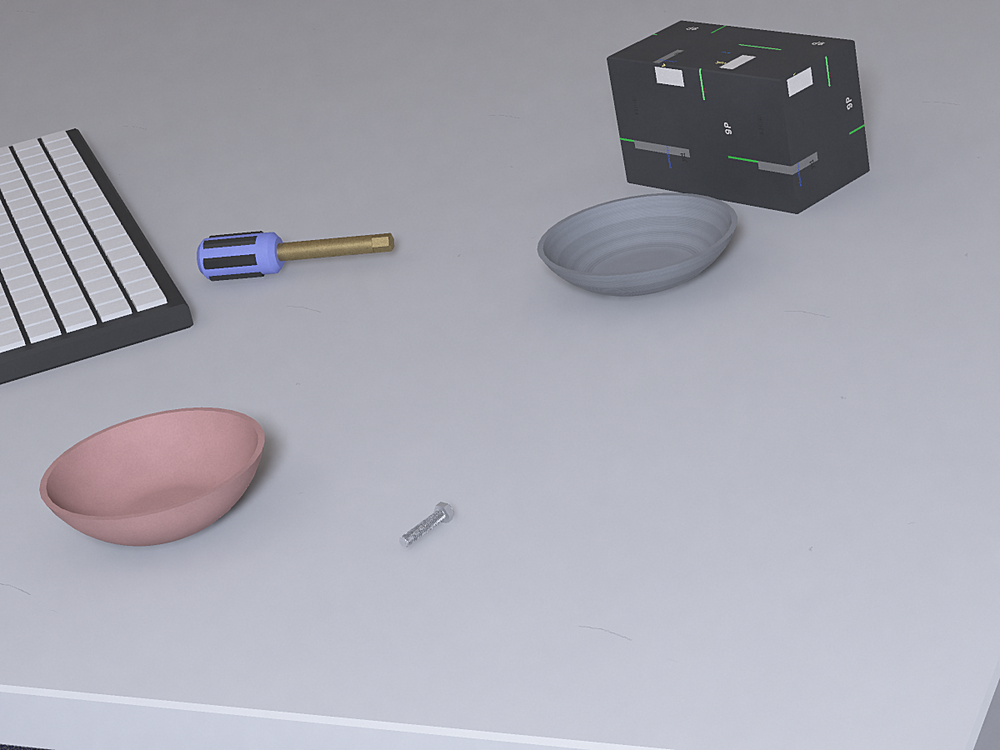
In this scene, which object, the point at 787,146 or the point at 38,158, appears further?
the point at 38,158

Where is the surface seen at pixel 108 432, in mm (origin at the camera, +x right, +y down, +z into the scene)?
(-176, 26, 1022)

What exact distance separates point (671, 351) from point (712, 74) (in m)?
0.19

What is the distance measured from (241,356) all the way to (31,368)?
113 mm

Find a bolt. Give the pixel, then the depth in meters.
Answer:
[428,523], 0.939 meters

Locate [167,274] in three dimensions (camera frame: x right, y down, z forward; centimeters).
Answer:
(-18.0, -5.4, 122.8)

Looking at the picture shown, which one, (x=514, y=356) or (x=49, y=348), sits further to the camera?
(x=49, y=348)

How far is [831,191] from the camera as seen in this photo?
3.912 feet

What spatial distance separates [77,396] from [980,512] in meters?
0.47

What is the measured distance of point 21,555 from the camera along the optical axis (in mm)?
991

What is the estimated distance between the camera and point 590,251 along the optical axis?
116.2cm

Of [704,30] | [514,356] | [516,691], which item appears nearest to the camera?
[516,691]

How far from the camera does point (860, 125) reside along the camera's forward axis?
1199mm

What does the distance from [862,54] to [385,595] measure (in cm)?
62.0

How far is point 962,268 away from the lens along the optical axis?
1.08 metres

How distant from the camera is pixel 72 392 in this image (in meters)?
1.14

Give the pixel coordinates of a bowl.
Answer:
[638, 242]

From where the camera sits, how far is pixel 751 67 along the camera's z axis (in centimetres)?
117.1

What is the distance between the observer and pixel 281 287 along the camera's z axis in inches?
47.88
